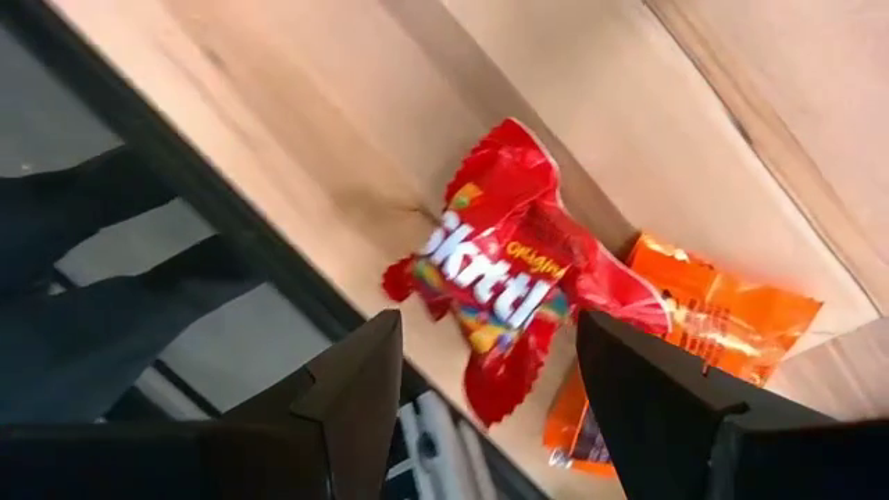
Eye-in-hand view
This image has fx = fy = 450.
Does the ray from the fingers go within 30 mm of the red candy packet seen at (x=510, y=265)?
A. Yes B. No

A

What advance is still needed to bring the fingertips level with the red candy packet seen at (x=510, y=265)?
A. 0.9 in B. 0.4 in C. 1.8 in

B

